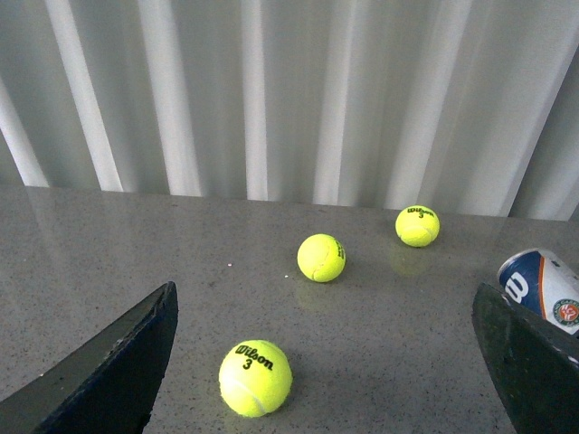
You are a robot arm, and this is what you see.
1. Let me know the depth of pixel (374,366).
Pixel (374,366) sits about 40.0 cm away.
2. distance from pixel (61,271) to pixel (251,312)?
I'd say 28.3 cm.
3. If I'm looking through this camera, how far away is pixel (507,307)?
I'd say 8.7 cm.
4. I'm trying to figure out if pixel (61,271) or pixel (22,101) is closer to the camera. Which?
Pixel (61,271) is the nearer one.
